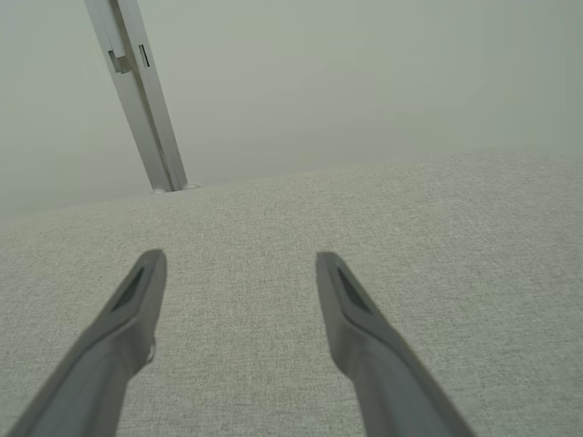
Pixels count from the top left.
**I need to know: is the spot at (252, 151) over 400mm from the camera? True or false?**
true

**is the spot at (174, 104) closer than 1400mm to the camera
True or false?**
true

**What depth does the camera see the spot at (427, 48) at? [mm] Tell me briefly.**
About 656mm.

